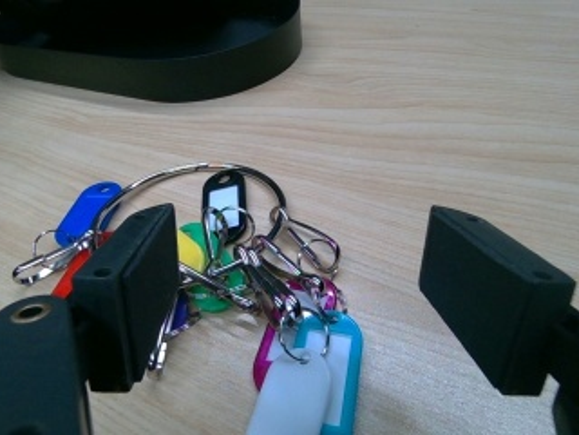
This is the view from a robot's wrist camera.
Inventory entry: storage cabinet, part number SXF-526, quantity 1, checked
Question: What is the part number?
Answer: SXF-526

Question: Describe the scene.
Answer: A large metal ring holding colourful plastic key tags and silver clips lies on a light wood-grain surface. Black gripper jaws come in from the left and right, and part of a black, curved-rim object is visible behind the ring.

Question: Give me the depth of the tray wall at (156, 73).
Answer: 24.6cm.

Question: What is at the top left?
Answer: It is part of a black object with a low, curved rim, possibly a tray.

